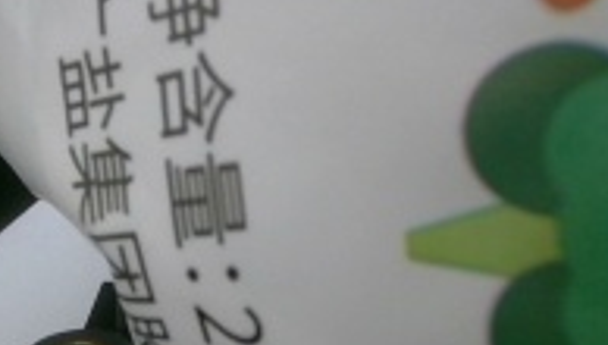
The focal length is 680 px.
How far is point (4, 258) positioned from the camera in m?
0.383

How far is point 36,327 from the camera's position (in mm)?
319

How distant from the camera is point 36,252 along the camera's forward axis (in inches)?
14.59

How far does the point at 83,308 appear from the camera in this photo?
12.30 inches

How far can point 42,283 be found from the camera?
0.344 m
